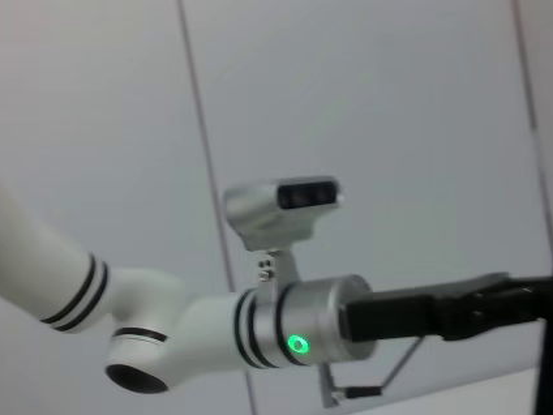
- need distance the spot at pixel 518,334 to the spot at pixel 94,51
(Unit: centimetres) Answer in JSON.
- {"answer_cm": 61}
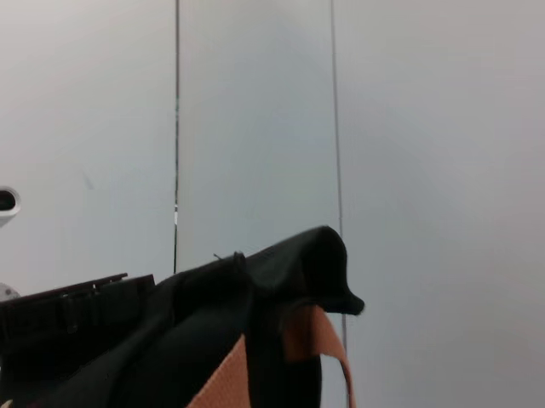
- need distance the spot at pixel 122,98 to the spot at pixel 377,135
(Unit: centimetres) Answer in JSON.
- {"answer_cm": 51}
